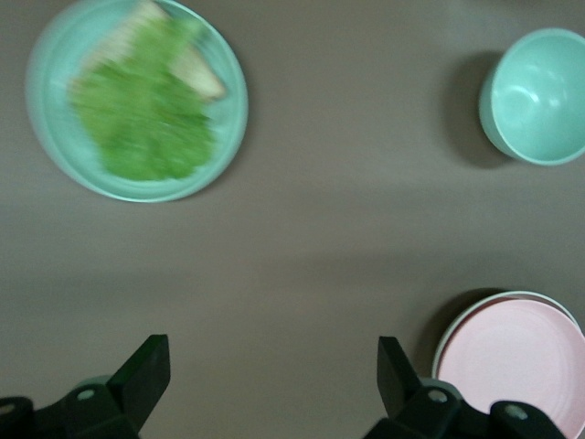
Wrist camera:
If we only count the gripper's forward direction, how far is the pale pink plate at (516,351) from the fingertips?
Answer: 25.1 cm
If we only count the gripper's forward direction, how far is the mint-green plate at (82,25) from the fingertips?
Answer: 19.7 cm
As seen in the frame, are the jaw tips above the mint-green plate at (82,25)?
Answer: No
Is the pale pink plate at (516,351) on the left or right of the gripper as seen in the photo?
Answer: Right
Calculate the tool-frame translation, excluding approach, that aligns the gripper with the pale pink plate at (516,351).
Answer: 27.7 cm right, 11.5 cm down
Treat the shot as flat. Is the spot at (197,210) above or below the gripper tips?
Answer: Above
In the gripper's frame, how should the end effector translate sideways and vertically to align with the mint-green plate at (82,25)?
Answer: 19.6 cm left, 23.8 cm up
